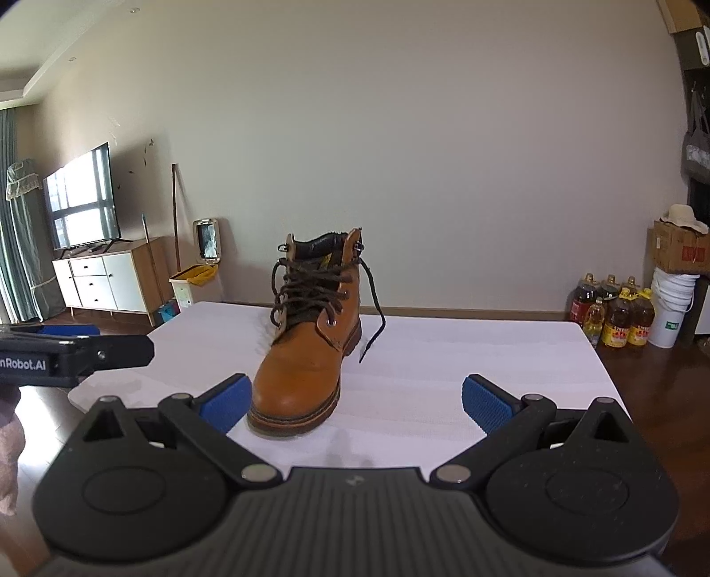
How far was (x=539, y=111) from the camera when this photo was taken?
126.9 cm

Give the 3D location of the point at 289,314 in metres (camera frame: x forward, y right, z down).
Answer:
(0.408, -0.083, 0.015)

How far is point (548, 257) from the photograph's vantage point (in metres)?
1.580

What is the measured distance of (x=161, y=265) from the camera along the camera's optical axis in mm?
2130

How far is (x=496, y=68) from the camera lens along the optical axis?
1229mm

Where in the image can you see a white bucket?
[670, 306]

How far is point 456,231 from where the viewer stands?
165.6cm

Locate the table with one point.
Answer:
(444, 355)

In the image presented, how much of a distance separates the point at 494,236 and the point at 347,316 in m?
1.468

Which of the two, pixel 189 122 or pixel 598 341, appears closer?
pixel 598 341

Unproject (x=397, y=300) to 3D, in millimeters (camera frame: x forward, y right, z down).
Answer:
(1911, 242, -12)

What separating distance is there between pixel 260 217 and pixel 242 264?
0.352m

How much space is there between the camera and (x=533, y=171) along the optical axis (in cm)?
141.4

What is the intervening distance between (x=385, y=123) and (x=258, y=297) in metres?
1.344

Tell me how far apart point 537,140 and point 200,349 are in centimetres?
169.9

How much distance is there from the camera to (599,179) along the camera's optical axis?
1.314 m

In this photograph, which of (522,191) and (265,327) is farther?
(522,191)

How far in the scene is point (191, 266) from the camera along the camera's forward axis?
212.5 cm

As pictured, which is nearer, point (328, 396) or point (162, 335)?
point (328, 396)
